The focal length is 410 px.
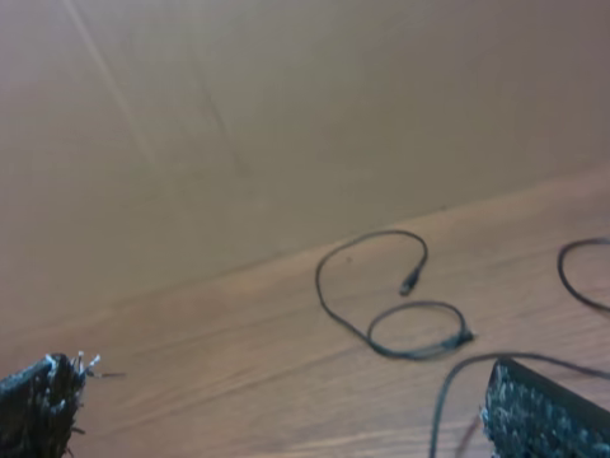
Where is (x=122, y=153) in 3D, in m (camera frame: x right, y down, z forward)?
(-0.308, -0.128, 0.681)

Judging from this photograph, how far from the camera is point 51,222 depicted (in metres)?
0.752

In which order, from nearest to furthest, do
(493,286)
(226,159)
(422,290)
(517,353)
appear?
1. (517,353)
2. (493,286)
3. (422,290)
4. (226,159)

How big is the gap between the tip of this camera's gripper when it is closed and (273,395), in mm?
438

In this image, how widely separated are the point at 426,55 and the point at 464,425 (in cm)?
47.8

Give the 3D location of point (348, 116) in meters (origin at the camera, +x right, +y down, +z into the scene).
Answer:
(0.067, -0.174, 0.640)

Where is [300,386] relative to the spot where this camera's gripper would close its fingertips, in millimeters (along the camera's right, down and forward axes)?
(-2, 154, 401)

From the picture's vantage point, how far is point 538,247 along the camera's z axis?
0.552 metres

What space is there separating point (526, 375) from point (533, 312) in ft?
1.460

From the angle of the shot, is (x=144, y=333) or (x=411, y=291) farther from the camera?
(x=144, y=333)

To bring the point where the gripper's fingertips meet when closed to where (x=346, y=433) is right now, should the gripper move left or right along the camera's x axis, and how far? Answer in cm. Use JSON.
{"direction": "right", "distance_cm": 4.6}

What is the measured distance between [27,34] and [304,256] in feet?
1.824

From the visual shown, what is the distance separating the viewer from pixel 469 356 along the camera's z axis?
17.76 inches

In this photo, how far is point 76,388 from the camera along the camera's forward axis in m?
0.094

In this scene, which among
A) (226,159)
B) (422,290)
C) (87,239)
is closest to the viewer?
(422,290)

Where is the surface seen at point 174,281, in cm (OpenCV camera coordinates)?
(-25.9, 10.5, 80.9)

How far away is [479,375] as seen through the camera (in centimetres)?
42.9

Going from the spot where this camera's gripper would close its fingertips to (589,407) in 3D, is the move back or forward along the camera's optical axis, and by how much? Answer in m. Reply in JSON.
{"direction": "back", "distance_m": 0.024}

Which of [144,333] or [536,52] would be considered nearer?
[536,52]

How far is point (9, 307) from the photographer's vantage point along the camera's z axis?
858mm

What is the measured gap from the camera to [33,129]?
666 millimetres

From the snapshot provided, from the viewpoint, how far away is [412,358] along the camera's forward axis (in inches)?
18.66

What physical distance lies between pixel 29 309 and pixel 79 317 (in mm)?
117

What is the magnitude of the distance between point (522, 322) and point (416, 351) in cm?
12.0

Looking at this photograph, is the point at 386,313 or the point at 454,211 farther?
the point at 454,211

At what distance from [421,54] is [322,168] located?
8.78 inches

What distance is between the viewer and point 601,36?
575mm
